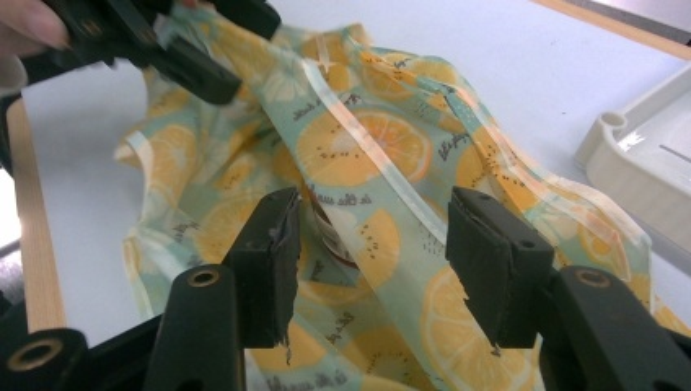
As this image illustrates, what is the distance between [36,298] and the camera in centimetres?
22.5

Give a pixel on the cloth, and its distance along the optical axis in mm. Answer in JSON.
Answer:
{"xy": [365, 153], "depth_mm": 159}

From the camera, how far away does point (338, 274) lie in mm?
212

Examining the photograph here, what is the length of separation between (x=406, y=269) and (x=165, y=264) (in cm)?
14.6

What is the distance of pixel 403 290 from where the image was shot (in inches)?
5.31

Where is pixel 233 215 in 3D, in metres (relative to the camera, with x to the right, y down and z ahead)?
(-0.071, 0.012, 0.227)

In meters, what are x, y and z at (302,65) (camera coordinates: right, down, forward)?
(-0.022, -0.070, 0.190)

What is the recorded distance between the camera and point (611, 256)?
153 mm

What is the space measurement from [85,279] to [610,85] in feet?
1.39

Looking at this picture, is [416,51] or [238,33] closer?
[238,33]

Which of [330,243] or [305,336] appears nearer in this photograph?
[305,336]

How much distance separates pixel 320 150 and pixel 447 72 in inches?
6.11

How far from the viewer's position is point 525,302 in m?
0.07

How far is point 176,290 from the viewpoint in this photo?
0.07m

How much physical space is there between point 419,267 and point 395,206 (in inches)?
1.03

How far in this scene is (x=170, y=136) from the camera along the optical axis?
0.23 m

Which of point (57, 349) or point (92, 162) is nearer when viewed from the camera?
point (57, 349)

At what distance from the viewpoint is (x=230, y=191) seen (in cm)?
24.1
